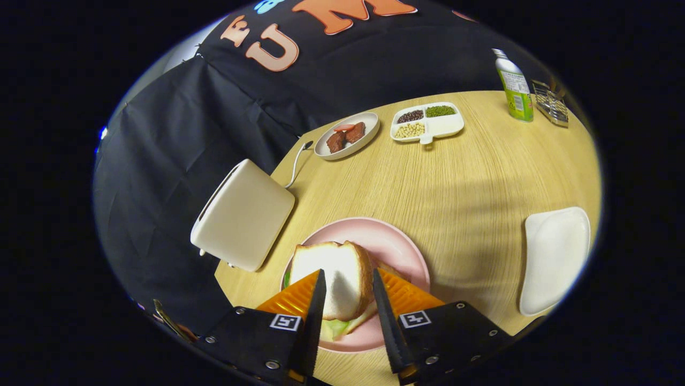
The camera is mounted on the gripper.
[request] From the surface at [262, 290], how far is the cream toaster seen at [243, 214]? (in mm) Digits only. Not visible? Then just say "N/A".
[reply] 182
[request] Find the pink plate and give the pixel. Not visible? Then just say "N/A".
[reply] [402, 244]
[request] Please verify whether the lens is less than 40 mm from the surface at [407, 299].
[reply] No.
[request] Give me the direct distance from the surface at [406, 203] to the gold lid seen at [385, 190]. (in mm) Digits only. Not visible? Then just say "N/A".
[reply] N/A
